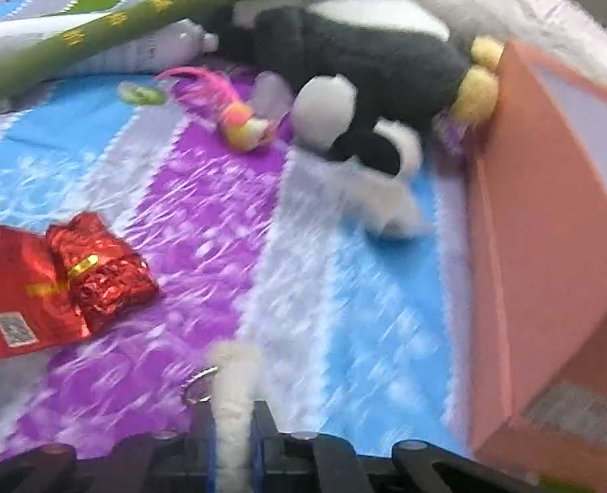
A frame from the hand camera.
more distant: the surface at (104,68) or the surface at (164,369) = surface at (104,68)
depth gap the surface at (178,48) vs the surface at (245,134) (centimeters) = 6
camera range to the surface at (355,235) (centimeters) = 29
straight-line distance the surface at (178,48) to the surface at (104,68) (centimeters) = 7
